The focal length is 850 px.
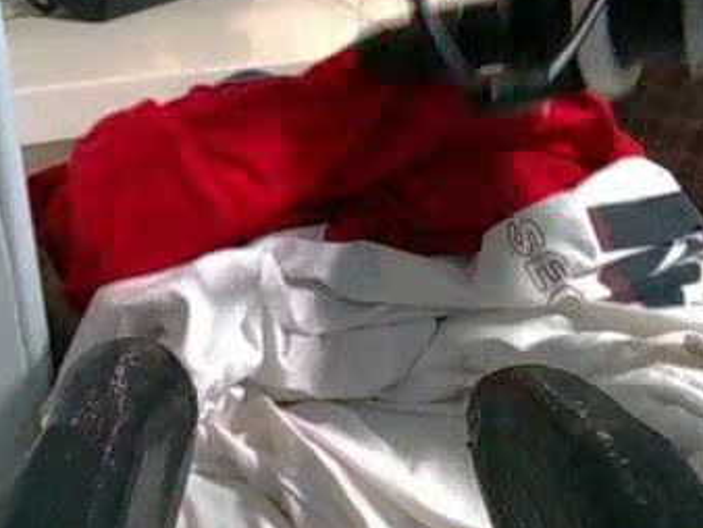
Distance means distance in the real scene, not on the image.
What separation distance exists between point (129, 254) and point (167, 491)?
0.874ft

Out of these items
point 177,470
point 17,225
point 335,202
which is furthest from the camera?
point 335,202

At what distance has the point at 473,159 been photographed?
0.410 metres

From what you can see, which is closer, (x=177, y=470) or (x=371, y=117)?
(x=177, y=470)

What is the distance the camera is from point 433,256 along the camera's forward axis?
0.393 meters

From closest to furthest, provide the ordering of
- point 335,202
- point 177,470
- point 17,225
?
point 177,470
point 17,225
point 335,202

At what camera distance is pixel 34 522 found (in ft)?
0.201

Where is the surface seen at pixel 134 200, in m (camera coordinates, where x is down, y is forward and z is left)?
(-0.026, 0.347, 0.090)

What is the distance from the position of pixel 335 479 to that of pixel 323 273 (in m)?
0.094

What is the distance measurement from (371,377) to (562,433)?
26.8 centimetres

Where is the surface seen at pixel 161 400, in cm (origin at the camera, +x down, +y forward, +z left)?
(1.4, 8.6, 2.0)

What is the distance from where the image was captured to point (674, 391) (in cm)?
34.8

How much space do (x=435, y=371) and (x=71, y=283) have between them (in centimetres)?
15.6

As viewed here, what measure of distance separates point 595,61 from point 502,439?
282mm

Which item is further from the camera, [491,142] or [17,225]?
[491,142]

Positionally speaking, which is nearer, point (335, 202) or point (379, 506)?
point (379, 506)

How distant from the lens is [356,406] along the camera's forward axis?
1.123ft

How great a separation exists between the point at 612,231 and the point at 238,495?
215 millimetres

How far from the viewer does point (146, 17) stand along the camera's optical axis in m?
0.864

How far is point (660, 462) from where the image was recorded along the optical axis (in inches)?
3.02

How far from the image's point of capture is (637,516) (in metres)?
0.070

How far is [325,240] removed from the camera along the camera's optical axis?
375 millimetres

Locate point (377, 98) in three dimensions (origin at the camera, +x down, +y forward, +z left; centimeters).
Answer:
(-7.6, 40.5, -1.1)
